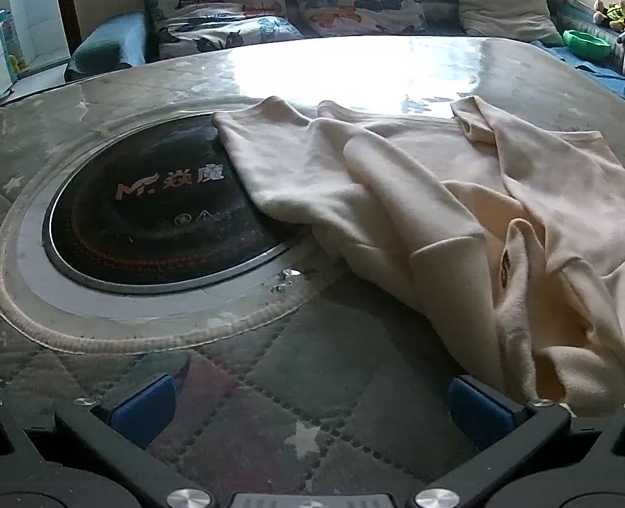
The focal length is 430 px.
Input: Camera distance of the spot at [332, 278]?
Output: 243 millimetres
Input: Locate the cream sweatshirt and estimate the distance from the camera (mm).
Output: [454, 215], 210 millimetres
